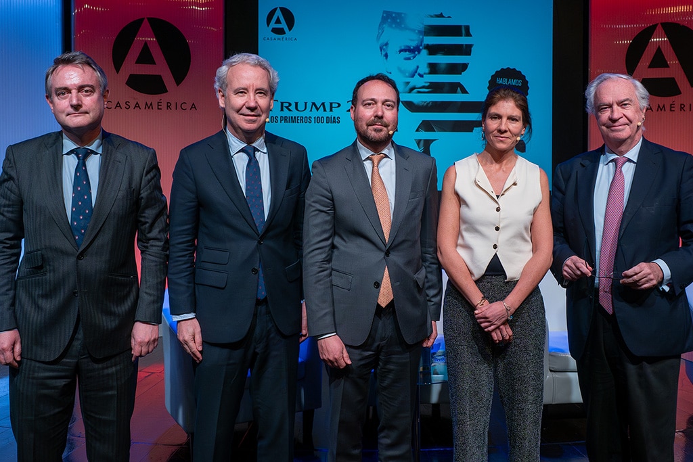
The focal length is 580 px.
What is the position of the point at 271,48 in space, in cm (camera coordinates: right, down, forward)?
(-73, -178, 561)

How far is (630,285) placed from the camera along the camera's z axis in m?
2.23

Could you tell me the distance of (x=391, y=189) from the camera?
2312 mm

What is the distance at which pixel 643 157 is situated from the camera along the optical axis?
7.67 feet

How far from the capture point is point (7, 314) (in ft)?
6.73

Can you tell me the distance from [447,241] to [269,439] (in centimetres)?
105

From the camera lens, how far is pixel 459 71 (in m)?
5.68

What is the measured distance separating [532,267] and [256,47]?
4258 mm

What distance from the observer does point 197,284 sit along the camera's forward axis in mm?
2252

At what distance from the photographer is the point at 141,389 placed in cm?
443

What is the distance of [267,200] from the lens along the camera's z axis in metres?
2.30

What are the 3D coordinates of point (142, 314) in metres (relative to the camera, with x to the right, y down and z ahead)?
(-0.76, 0.31, 2.14)

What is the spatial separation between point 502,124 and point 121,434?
1851mm

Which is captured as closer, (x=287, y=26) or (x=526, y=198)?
(x=526, y=198)

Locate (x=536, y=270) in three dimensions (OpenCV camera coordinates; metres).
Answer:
(0.73, 0.15, 2.22)

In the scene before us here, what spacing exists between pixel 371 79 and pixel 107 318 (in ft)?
4.43

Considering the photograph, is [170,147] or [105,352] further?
[170,147]

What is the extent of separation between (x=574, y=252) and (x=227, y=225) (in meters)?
1.44

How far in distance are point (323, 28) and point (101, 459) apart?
4.56m

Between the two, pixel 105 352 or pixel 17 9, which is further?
pixel 17 9

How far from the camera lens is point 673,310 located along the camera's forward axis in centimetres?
229
